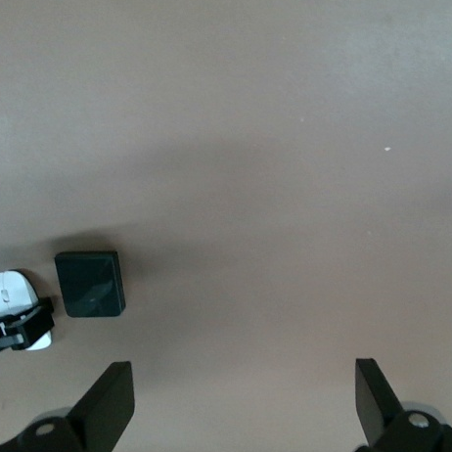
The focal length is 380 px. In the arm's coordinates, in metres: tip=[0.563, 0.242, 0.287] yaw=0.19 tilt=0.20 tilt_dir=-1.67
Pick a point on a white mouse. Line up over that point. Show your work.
White mouse: at (9, 292)
Where the gripper would land: (271, 206)
Offset right in the picture ≈ -0.321 m
Offset up in the picture ≈ -0.102 m
Picture right, in the arm's axes = (cos(yaw), sin(yaw)) = (cos(0.19), sin(0.19)) = (0.982, 0.189)
Picture up, in the arm's axes = (-sin(yaw), cos(yaw)) = (-0.189, 0.982)
Move = offset right * picture right + offset up * picture up = -0.321 * (0.982, 0.189) + (-0.102) * (-0.189, 0.982) = (-0.296, -0.161) m
Target = tip + move = (0.563, 0.242) + (-0.296, -0.161) = (0.267, 0.081) m
Length of the move = sqrt((-0.296)^2 + (-0.161)^2) = 0.337 m
Lined up before moving (within 0.02 m)? 0.337 >= 0.02, so no
